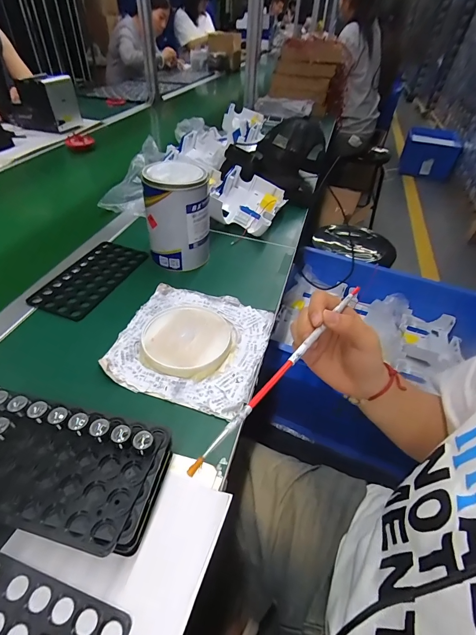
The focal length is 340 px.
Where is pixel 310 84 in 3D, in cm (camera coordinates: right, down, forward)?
(31.2, -100.3, 144.9)

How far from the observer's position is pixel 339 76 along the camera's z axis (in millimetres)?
1397

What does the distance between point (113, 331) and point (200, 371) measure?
0.586 feet

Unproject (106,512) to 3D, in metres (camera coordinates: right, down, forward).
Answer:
(-0.107, 0.159, 0.273)

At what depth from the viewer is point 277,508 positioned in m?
0.494

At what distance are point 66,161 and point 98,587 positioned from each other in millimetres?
1622

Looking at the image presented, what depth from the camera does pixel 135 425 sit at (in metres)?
0.331

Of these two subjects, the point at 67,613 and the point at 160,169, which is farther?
the point at 160,169

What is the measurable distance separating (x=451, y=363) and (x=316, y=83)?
50.05 inches

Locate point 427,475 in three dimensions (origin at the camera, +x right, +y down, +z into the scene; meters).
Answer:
(0.177, 0.147, 0.313)

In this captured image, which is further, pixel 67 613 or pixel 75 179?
pixel 75 179

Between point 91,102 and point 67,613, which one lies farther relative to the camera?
point 91,102

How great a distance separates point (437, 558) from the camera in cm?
25.8

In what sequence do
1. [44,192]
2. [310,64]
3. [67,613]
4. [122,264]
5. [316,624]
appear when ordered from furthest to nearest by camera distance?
1. [44,192]
2. [310,64]
3. [122,264]
4. [316,624]
5. [67,613]

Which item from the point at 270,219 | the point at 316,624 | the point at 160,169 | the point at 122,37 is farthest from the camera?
the point at 122,37

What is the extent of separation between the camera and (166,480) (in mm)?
335

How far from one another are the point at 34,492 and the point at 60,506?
0.091 feet

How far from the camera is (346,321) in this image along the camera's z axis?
309mm

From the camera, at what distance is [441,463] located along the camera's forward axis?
305 millimetres

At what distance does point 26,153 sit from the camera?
92.9 cm

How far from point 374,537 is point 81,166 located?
169.2 cm

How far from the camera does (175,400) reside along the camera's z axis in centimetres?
40.6

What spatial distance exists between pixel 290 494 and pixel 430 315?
0.674 meters
